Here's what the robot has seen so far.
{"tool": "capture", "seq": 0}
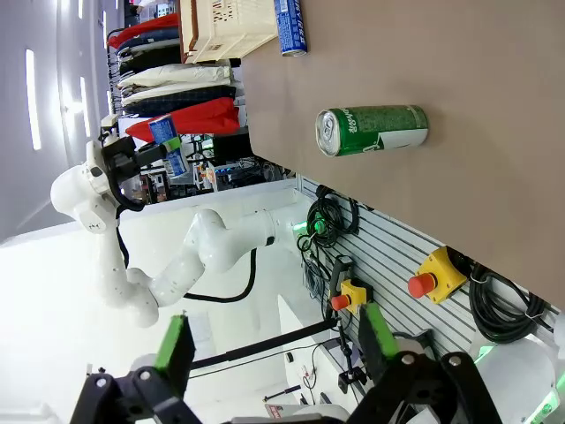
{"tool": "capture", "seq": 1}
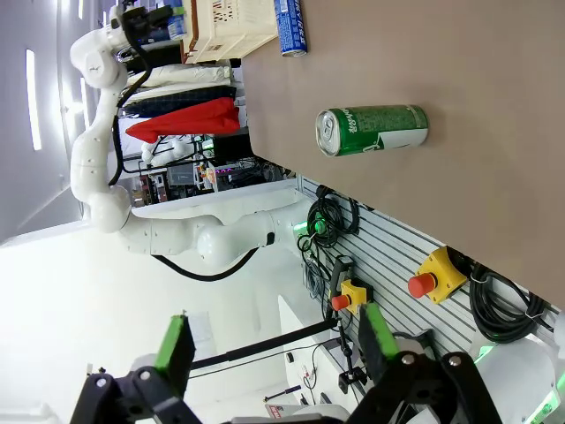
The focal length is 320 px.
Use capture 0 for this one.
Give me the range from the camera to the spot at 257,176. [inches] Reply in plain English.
159.9 inches or so.
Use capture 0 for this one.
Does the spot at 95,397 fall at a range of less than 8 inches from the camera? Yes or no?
Yes.
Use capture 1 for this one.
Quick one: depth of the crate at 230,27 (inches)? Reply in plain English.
Roughly 24.2 inches from the viewpoint.
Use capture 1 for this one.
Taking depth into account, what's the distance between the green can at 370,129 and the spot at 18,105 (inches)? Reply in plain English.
Roughly 132.8 inches.
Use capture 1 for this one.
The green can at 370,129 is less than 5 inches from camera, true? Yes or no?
No.
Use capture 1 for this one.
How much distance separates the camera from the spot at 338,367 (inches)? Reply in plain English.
34.7 inches from the camera.
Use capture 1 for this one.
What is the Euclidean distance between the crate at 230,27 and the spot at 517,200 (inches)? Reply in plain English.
That's roughly 25.4 inches.
